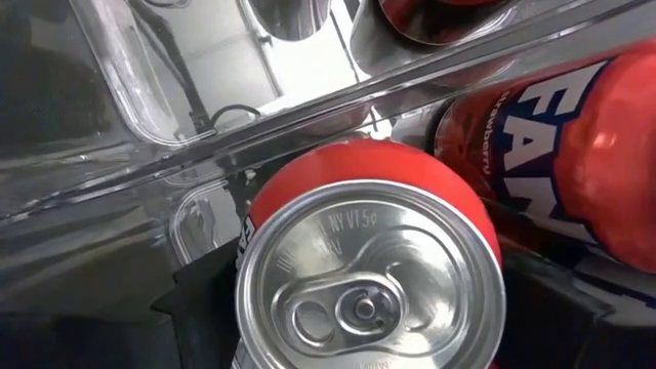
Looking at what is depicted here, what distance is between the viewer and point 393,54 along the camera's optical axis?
0.186 m

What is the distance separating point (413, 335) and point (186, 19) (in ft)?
0.613

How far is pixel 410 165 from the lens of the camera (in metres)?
0.075

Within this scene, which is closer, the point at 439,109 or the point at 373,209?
the point at 373,209

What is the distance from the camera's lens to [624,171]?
76 millimetres

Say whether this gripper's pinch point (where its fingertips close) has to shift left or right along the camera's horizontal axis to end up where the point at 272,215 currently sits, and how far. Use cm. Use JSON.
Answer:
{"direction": "left", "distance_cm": 2.3}

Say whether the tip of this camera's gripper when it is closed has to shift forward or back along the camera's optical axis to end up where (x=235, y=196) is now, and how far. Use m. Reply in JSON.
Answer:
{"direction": "forward", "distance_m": 0.083}

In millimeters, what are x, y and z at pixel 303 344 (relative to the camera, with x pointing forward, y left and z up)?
(73, 5, -35)

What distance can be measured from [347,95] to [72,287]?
197 mm

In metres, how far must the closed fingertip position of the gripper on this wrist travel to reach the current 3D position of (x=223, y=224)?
0.112

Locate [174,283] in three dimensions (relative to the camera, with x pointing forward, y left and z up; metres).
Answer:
(0.068, 0.032, -0.020)

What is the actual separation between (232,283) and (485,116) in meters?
0.116

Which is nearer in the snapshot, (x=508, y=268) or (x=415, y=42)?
(x=508, y=268)

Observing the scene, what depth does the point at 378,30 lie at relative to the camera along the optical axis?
0.183 meters

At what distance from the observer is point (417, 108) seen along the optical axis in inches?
7.49

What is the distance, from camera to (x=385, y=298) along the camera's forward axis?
0.233 ft

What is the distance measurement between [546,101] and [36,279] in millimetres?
266

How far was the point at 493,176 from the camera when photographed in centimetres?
12.6

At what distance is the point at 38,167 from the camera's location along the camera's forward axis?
7.20 inches

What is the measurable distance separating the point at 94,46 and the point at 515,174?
0.211 meters

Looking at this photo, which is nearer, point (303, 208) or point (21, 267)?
point (303, 208)

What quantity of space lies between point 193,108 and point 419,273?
0.524ft

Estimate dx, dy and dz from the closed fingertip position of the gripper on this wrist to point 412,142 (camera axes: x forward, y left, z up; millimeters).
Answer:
(83, -38, 44)

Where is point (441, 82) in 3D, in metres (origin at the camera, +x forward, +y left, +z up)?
(0.186, -0.063, 0.058)

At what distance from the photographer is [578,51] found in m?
0.195
